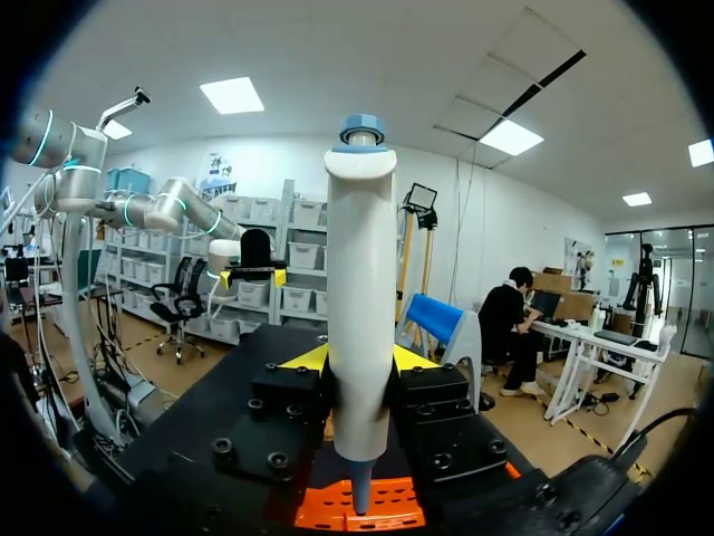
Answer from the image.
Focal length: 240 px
In camera coordinates, the spot at pixel x=182, y=304 has a depth of 1.6 m.
The spot at pixel x=212, y=226 appears at a camera distance of 0.7 m.
Of the spot at pixel x=252, y=153 and the spot at pixel x=189, y=298, the lower depth value goes to the spot at pixel x=189, y=298.
The direct distance between the spot at pixel x=252, y=153 and the spot at pixel x=212, y=226 works out to 2.4 m.
